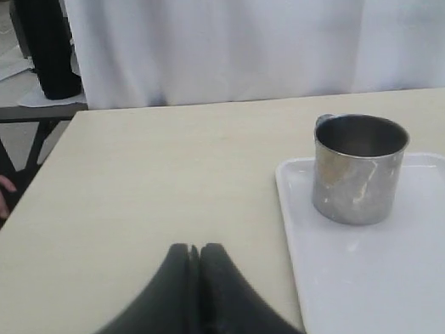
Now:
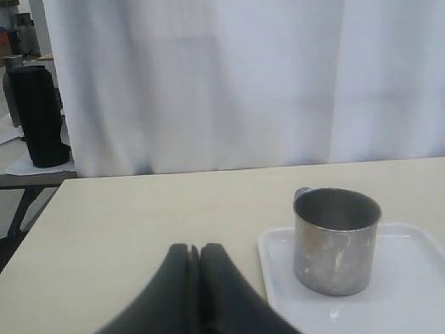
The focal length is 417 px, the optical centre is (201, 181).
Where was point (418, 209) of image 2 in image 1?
out of view
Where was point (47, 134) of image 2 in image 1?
[57, 64]
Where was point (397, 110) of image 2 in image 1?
[430, 34]
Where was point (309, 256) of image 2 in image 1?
[329, 185]
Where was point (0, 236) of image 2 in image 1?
[17, 169]
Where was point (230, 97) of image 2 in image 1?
[249, 20]
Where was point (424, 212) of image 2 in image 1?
out of view
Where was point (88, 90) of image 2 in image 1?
[97, 14]
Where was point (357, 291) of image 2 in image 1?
[377, 221]
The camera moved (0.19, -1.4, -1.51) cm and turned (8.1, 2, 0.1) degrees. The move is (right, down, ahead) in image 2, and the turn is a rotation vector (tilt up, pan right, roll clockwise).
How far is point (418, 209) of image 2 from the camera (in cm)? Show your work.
Match in image 1: out of view, so can't triangulate
Estimated depth ≈ 57.3 cm
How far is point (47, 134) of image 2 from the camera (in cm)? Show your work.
Match in image 1: (57, 64)
Lens distortion: small
With the camera's turn undone = (57, 64) rotated by (-8.1, -2, -0.1) degrees = (45, 125)
Shift in y = 125 - 134 = -9 px, too small to triangulate
Estimated depth ≈ 81.1 cm
